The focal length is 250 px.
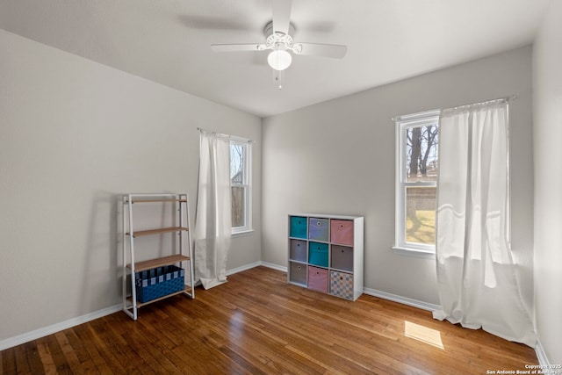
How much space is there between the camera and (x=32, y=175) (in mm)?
2189

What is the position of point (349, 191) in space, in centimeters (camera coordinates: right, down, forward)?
(93, 5, 335)

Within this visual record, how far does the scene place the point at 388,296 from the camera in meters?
3.01

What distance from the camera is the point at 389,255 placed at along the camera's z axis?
118 inches

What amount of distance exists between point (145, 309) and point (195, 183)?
159 centimetres

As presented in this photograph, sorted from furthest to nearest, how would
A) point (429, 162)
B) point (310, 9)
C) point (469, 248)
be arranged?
1. point (429, 162)
2. point (469, 248)
3. point (310, 9)

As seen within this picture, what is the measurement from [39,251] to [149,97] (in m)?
1.90

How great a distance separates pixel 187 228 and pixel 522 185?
344cm

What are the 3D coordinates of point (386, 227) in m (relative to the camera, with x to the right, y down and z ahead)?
(1.29, 0.48, 3.03)

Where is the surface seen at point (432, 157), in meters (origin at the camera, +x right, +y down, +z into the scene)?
(1.71, -0.34, 2.80)

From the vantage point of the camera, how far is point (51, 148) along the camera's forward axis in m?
2.29

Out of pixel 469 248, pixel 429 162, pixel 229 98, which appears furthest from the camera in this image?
pixel 229 98

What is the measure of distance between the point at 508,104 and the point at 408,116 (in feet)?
2.80

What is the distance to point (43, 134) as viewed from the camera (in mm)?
2248

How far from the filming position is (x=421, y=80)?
278 cm

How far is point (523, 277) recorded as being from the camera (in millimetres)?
2186

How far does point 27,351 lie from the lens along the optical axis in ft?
6.60

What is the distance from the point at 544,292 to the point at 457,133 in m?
1.48

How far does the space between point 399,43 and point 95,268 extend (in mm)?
3632

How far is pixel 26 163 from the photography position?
7.10 ft

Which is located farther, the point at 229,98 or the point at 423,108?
the point at 229,98

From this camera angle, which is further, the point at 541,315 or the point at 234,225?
the point at 234,225

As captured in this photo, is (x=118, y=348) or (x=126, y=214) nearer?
(x=118, y=348)
